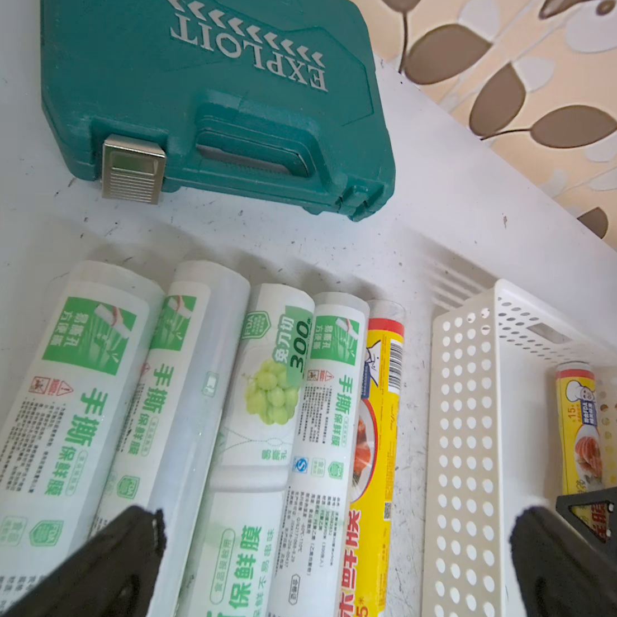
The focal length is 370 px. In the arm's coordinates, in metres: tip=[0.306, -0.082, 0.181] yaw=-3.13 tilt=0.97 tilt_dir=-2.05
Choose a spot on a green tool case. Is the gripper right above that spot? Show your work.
Green tool case: pixel (218, 73)
Spot straight below the gripper: (196, 489)
Gap right in the picture ≈ -0.022 m, ignoring height (the point only appears right of the landing spot because of the viewpoint)
Gap up in the picture ≈ 0.238 m
Picture right, in the arm's axes = (cos(yaw), sin(yaw)) = (cos(-3.13), sin(-3.13)) = (-1.000, -0.012)
Picture up, in the arm's axes = (-sin(yaw), cos(yaw)) = (0.012, -1.000)
Move = gap right × picture right + gap up × picture up = -0.022 × (-1.000, -0.012) + 0.238 × (0.012, -1.000) = (0.025, -0.238) m
New position = tip + move = (0.306, -0.082) + (0.025, -0.238) = (0.331, -0.320) m
Length of the move = √(0.025² + (-0.238)²) = 0.239 m
Lined up (within 0.02 m)? 0.239 ≥ 0.02, so no
